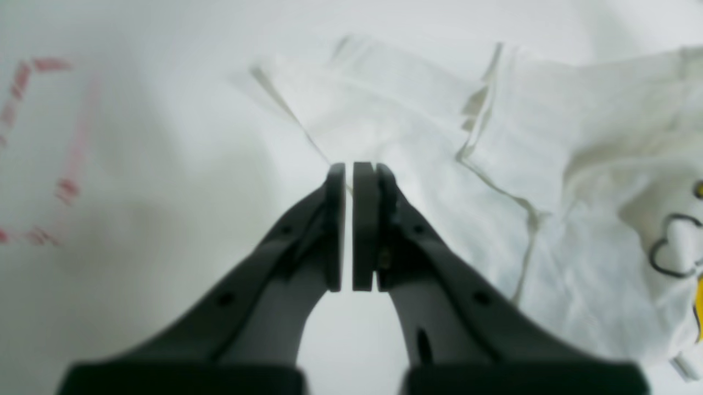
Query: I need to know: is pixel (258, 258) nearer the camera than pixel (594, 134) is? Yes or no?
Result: Yes
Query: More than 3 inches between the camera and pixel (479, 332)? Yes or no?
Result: No
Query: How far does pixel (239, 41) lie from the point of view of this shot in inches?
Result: 10.7
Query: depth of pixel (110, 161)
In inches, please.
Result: 8.9
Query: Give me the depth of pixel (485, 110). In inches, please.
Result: 9.6
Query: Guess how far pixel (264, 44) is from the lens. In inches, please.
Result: 10.7
